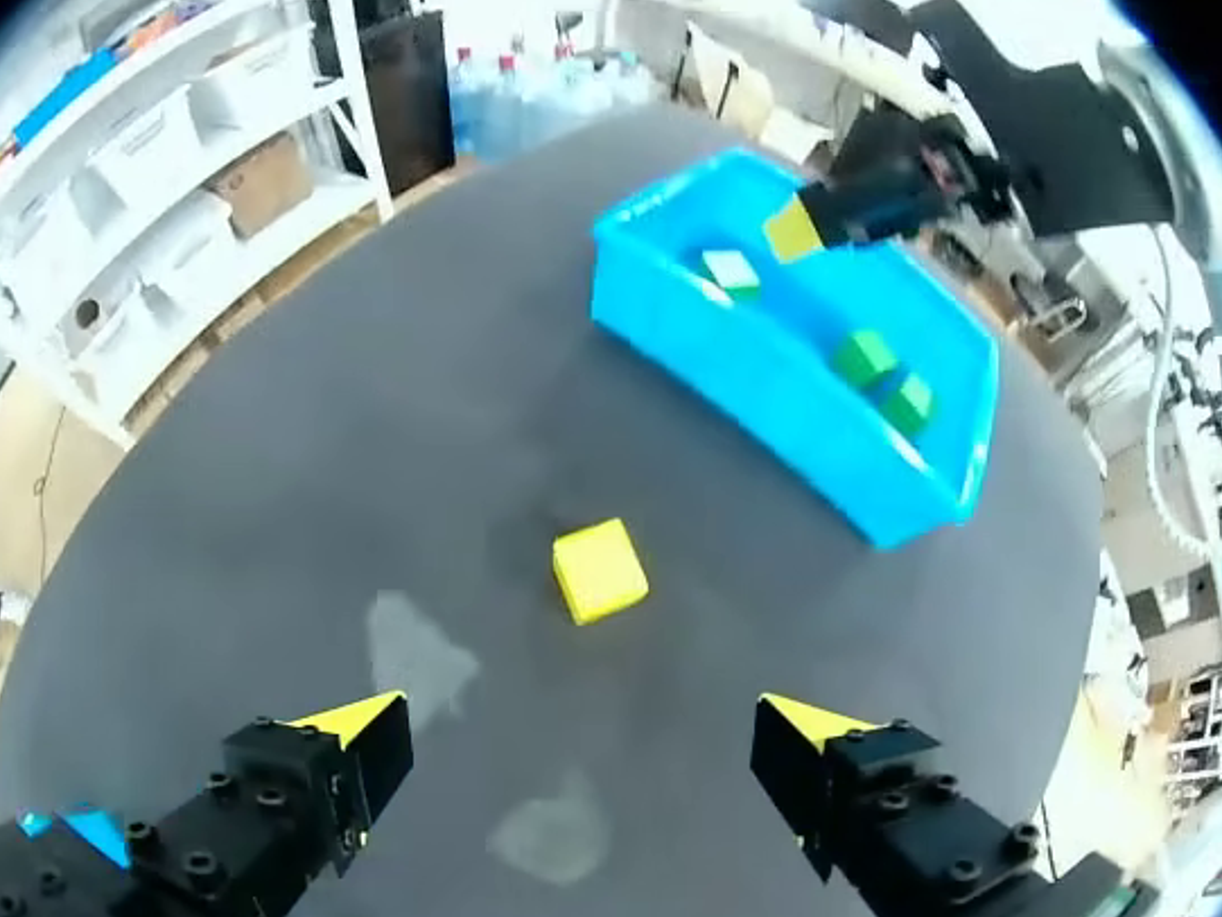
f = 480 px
The horizontal direction the yellow cube at pixel (595, 561) must move in the image to reach the green cube at pixel (861, 360) is right.
The way the yellow cube at pixel (595, 561) must go, vertically in the frame, to land at the green cube at pixel (861, 360) is up.
